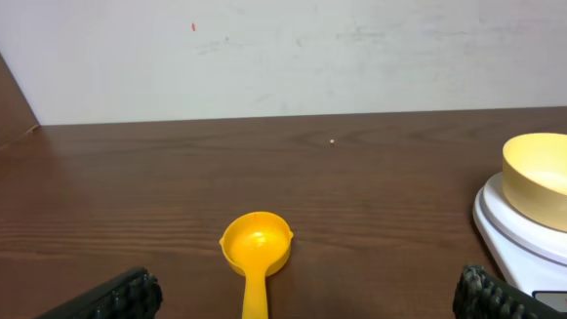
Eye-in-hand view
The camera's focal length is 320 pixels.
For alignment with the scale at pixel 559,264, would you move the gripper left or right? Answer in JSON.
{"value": "right"}

